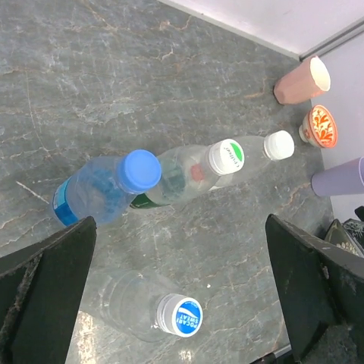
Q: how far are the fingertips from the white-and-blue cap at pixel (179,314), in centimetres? Looks like 12 cm.
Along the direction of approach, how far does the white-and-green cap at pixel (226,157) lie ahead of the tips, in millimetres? Still 112 mm.
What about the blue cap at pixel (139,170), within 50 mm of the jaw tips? No.
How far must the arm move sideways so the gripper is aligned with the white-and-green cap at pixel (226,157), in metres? 0.04 m right, approximately.
